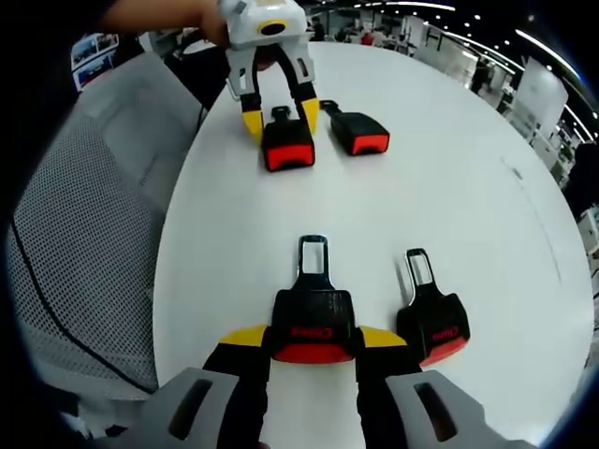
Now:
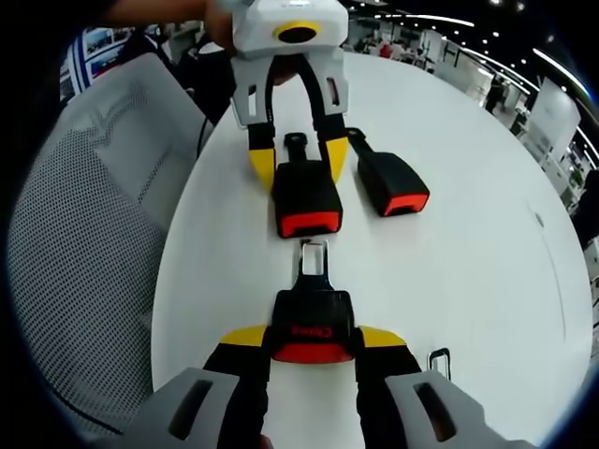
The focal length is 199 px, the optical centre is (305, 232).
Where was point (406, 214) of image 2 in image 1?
[372, 154]
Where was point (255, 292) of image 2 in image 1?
[249, 213]
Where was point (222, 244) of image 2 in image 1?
[222, 184]
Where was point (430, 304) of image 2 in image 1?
[401, 219]
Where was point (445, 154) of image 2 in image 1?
[413, 117]
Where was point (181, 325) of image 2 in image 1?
[184, 250]
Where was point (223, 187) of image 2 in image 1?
[221, 148]
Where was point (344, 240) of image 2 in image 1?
[321, 173]
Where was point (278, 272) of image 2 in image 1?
[267, 197]
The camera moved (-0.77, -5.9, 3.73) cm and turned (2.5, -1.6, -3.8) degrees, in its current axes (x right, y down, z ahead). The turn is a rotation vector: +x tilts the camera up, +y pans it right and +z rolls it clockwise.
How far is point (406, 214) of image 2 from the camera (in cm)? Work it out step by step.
In image 1: (372, 154)
Lens distortion: too large to triangulate
Depth ≈ 18.2 cm
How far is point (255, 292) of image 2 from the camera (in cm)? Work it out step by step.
In image 1: (249, 213)
Lens distortion: small
Without the rotation = (249, 213) rotated by (-2.5, 1.6, 3.8) degrees = (256, 218)
Parallax in y = 218 − 292 = -74 px
Pixels from centre = 218 − 232 = -14 px
Depth = (focal length × move down − pixels from centre × move ahead) ÷ parallax = (199 × (-5.9) − (-14) × 3.73) ÷ (-74) = (-1174.1 − (-52.22)) ÷ (-74) = -1121.88 ÷ (-74) = 15.2 cm
